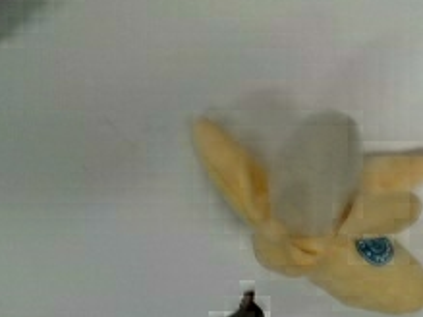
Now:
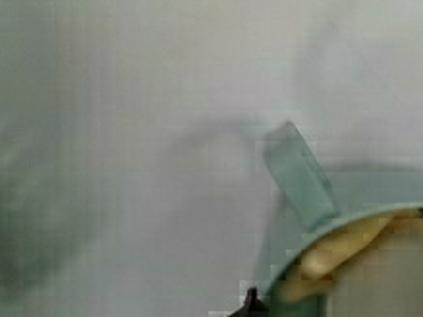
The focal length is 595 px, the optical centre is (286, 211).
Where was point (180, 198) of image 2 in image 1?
out of view
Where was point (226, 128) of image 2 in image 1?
out of view
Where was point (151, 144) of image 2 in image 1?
out of view
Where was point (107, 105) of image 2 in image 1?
out of view
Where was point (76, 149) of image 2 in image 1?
out of view
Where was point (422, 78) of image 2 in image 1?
out of view
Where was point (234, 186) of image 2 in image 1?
out of view
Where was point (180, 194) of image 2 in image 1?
out of view
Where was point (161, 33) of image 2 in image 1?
out of view
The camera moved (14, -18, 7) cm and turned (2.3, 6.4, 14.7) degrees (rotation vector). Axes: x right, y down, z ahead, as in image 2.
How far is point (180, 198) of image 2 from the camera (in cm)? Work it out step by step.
Match in image 1: out of view, so can't triangulate
Depth ≈ 25.5 cm
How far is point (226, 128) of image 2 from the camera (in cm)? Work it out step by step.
Match in image 1: out of view, so can't triangulate
Depth ≈ 25.5 cm
